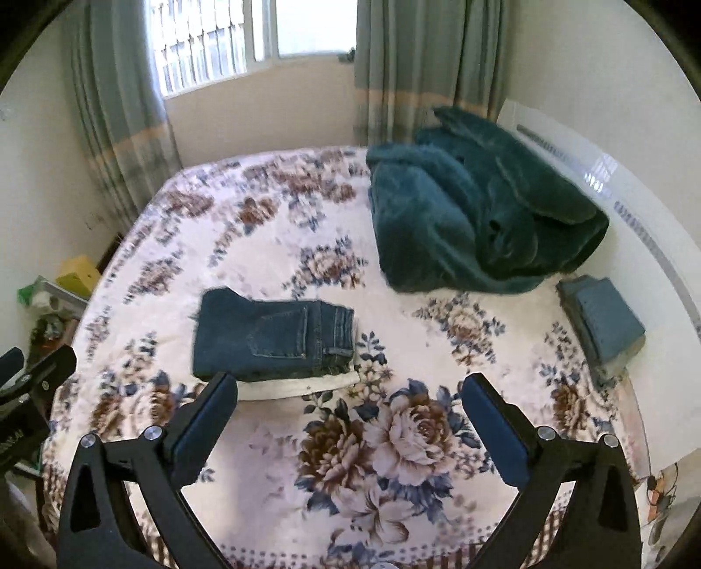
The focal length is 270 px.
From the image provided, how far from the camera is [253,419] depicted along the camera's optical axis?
516 millimetres

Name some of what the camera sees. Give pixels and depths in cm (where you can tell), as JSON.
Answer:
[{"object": "heaped dark green blanket", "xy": [473, 215], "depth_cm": 67.1}, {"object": "flat white board", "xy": [302, 388], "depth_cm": 53.5}, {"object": "folded blue-grey cloth", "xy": [607, 324]}, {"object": "floral bed", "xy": [394, 438], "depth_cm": 51.1}]

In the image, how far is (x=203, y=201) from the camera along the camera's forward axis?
1.005m

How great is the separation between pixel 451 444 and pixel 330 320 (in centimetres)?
39.3

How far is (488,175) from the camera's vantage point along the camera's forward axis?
67.5cm

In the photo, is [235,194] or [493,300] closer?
[493,300]

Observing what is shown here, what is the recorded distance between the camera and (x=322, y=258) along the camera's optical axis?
79.7 centimetres

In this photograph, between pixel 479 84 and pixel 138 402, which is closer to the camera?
pixel 138 402

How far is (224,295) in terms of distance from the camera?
0.679 m

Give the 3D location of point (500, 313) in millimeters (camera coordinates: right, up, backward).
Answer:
(437, -39, -702)

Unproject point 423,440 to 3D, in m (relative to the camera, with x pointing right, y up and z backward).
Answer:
(0.158, -0.296, -0.506)

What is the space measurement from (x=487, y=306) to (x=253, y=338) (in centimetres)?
63.0

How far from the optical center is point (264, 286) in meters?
0.727

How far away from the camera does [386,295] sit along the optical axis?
2.407 ft

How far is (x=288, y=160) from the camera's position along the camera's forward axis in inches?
46.80

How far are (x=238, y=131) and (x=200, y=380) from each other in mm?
1590

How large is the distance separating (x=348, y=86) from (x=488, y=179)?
3.614ft

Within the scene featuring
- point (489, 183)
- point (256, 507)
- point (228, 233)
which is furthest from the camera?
point (228, 233)
